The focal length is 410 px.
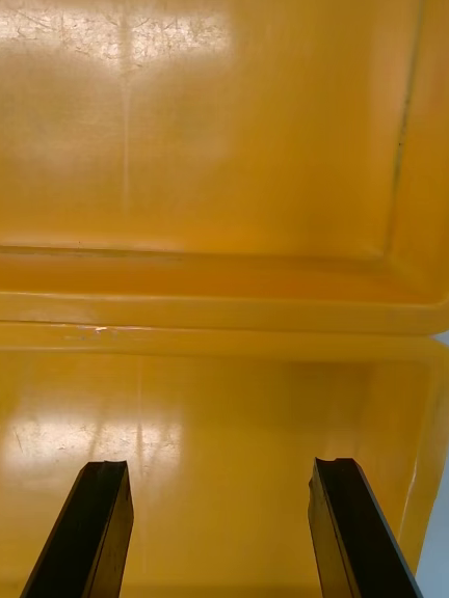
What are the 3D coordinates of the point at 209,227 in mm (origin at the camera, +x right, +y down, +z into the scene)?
(-9, -41, 235)

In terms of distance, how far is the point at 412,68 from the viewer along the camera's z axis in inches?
8.19

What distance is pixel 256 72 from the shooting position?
20.9 centimetres

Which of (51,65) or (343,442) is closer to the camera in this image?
(51,65)

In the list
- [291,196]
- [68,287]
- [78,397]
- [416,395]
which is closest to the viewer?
[68,287]

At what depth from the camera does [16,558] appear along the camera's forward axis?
1.032 ft

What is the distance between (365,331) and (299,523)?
0.634 feet

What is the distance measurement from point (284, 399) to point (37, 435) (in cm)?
16.8

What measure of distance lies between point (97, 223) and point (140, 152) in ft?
0.157

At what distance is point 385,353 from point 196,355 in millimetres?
87

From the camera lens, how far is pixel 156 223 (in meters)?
0.234

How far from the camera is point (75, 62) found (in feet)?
0.675

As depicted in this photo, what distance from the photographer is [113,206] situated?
0.230 metres

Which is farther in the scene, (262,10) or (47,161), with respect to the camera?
(47,161)

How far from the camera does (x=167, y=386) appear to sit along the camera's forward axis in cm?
26.8

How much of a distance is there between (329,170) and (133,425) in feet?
0.668

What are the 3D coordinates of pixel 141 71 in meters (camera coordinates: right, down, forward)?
(-0.043, -0.120, 0.208)

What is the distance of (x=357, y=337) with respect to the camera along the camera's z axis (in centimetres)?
18.7

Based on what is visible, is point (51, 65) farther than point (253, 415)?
No

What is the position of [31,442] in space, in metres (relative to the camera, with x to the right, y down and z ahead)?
(-0.131, 0.098, 0.281)

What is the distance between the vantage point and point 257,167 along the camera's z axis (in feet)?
0.737

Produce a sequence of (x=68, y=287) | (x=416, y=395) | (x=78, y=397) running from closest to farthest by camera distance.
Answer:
(x=68, y=287) < (x=416, y=395) < (x=78, y=397)

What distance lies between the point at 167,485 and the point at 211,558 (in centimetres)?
7.6
